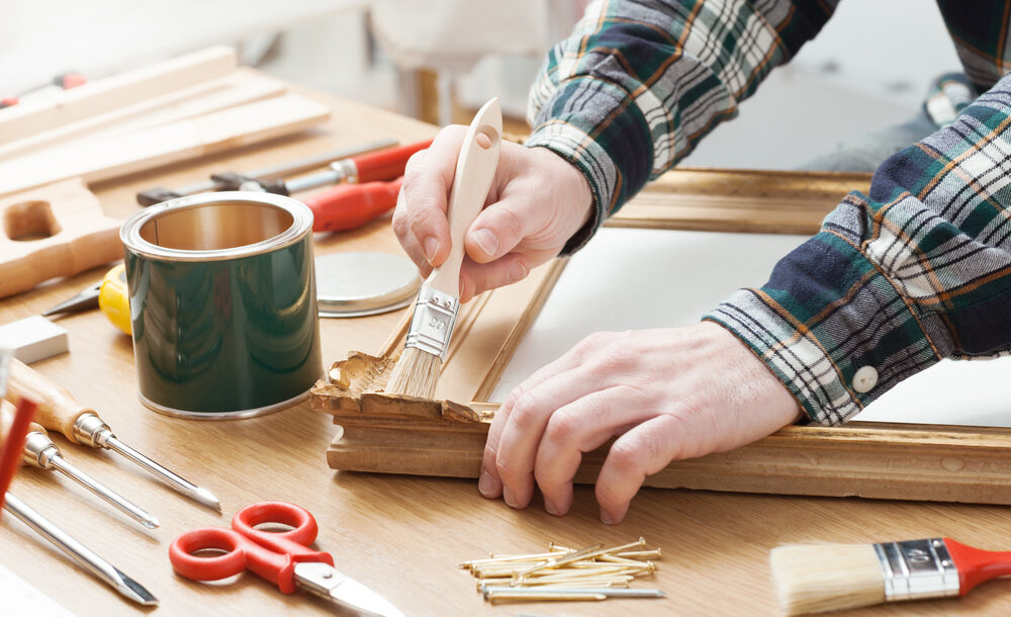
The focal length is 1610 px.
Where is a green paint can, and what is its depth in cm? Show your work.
Location: (222, 304)
Opposite edges: (216, 193), (228, 418)
Apparent size = √((228 - 216)² + (418 - 193)²) = 225 px
Real size ≈ 13.1 cm
Depth = focal length · real size / apparent size = 1610 · 13.1 / 225 = 93.7 cm
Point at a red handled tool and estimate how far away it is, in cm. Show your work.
Location: (274, 556)
Opposite edges: (179, 536), (401, 613)
Apparent size = √((401 - 179)² + (613 - 536)²) = 235 px
Real size ≈ 12.0 cm
Depth = focal length · real size / apparent size = 1610 · 12.0 / 235 = 82.2 cm
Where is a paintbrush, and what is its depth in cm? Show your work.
Location: (447, 274)
Opposite edges: (410, 395), (495, 98)
Apparent size = √((495 - 410)² + (395 - 98)²) = 309 px
Real size ≈ 18.3 cm
Depth = focal length · real size / apparent size = 1610 · 18.3 / 309 = 95.3 cm
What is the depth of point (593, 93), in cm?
113.2
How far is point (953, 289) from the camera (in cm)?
90.1
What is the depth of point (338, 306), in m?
1.091
